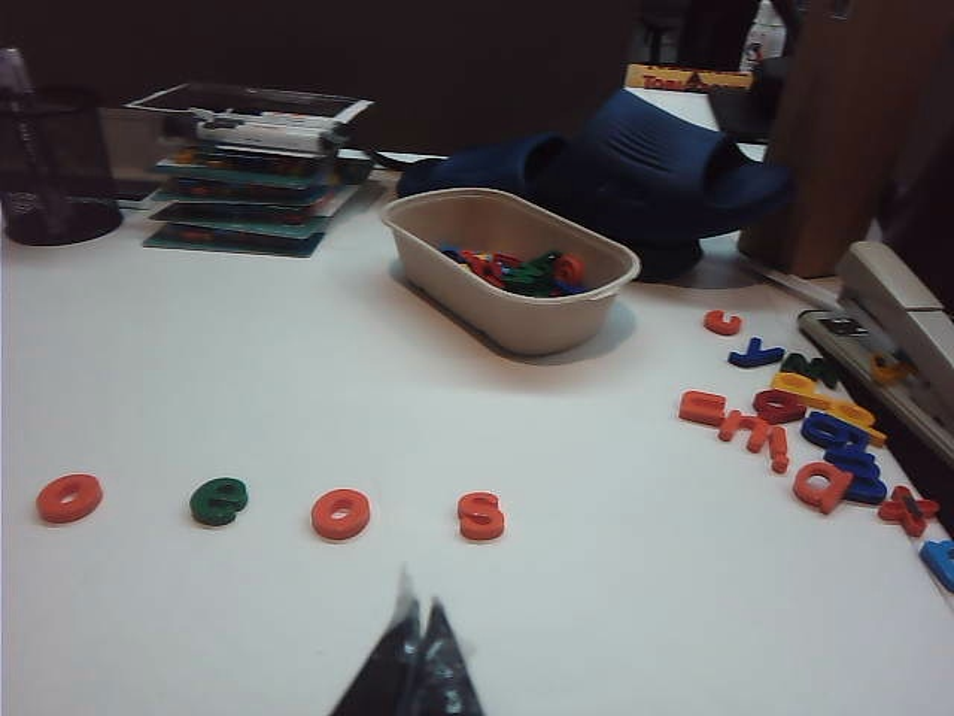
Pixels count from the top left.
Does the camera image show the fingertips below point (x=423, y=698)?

No.

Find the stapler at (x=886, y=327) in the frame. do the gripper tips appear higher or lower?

Lower.

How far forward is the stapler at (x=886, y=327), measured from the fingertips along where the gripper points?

About 29.1cm.

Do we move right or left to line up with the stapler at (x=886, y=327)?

Right.

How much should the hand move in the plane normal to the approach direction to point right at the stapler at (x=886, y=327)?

Right: 23.7cm; down: 11.2cm.

